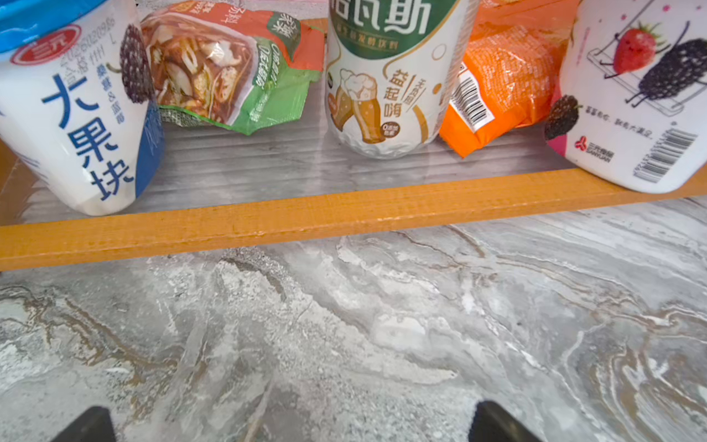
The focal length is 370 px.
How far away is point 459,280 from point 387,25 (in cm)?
11.5

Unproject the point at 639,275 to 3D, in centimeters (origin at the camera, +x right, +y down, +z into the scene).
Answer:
(13.6, 2.4, 20.8)

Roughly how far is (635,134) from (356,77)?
0.407 ft

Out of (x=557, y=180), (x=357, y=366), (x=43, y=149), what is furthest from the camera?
(x=557, y=180)

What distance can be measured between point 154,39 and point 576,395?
0.827ft

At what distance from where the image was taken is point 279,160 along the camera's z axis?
0.220 m

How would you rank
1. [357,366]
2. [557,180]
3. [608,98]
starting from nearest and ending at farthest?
[357,366], [608,98], [557,180]

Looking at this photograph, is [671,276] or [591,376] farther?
[671,276]

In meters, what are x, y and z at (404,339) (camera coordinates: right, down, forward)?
(0.021, 0.049, 0.172)

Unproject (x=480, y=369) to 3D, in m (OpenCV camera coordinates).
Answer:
(0.051, 0.058, 0.169)

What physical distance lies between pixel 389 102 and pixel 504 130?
0.085 meters

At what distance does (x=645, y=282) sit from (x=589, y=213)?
40 mm

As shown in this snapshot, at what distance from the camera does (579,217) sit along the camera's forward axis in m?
0.225

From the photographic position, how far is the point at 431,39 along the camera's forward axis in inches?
6.09

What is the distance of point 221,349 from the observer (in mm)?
158

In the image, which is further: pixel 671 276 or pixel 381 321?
pixel 671 276

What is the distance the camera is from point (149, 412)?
140 mm

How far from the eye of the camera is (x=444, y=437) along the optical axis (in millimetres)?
152

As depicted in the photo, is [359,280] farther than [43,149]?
Yes

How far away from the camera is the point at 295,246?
0.193 meters

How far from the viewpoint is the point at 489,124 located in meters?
0.221

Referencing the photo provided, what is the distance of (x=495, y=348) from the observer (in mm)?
175

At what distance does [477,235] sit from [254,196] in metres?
0.121
